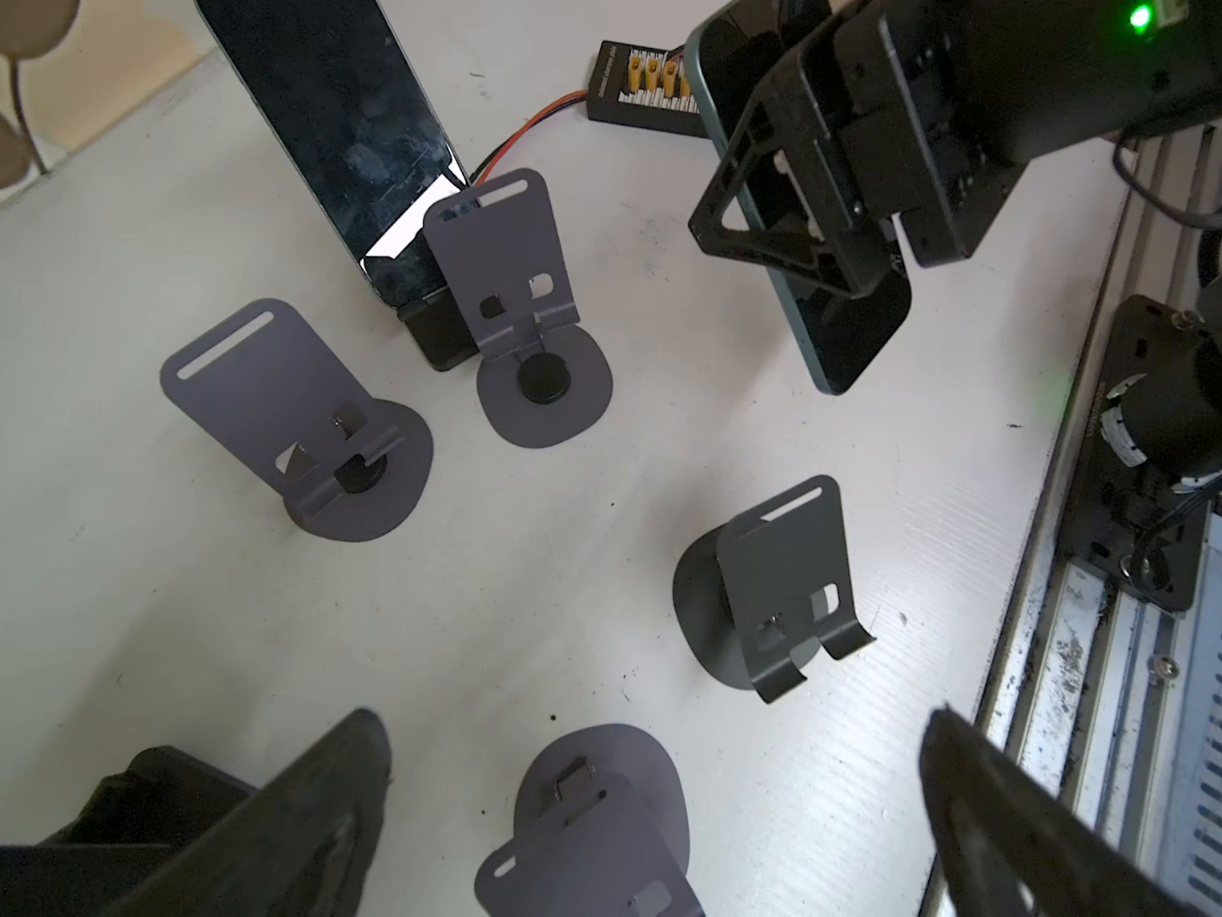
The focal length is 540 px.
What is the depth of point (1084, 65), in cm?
12.8
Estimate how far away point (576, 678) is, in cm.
28.0
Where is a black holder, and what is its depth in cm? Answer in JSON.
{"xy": [596, 854], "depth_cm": 18.4}
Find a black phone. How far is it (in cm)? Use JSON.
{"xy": [292, 14], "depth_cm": 24.0}
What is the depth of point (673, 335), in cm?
35.7
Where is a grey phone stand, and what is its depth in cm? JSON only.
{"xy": [340, 448], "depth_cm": 26.4}
